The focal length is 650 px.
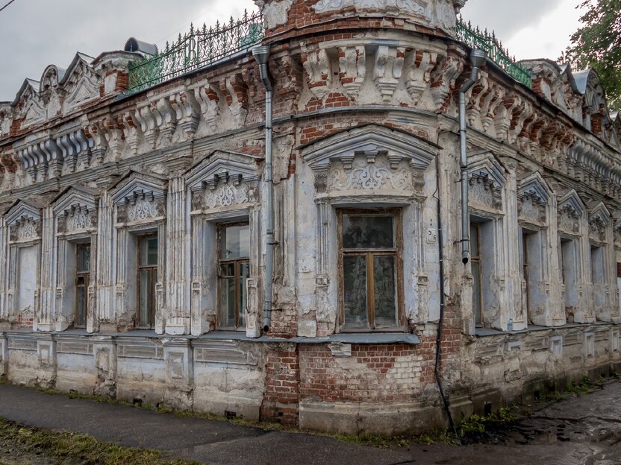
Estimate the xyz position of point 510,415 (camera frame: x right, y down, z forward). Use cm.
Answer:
(285, 262, 939)

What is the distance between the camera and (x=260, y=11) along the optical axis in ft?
30.1

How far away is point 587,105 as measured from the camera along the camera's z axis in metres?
14.0

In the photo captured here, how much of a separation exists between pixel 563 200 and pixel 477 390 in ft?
16.6

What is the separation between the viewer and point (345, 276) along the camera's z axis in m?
8.58

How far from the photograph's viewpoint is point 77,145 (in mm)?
12040

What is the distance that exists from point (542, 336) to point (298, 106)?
5861 mm

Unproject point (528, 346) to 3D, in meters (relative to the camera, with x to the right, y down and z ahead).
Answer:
(3.54, 1.85, 10.68)

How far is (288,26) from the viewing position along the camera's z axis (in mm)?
8840

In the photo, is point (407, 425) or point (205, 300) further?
point (205, 300)

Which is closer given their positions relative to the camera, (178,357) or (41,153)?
(178,357)

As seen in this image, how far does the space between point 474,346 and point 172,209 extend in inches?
195

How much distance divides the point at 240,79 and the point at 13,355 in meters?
7.95

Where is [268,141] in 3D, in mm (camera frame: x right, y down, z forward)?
(-576, -1237, 8770)

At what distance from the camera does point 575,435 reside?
27.6ft

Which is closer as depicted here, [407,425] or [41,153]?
[407,425]

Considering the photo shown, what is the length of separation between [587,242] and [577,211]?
33.7 inches

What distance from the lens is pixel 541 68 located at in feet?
39.5

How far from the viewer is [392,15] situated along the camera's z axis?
27.6ft

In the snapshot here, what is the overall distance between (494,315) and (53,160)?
342 inches

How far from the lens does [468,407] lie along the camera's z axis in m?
8.63

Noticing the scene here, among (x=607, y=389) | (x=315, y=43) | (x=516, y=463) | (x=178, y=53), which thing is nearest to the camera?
(x=516, y=463)

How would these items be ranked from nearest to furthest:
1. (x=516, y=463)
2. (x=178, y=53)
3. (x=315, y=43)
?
(x=516, y=463) → (x=315, y=43) → (x=178, y=53)
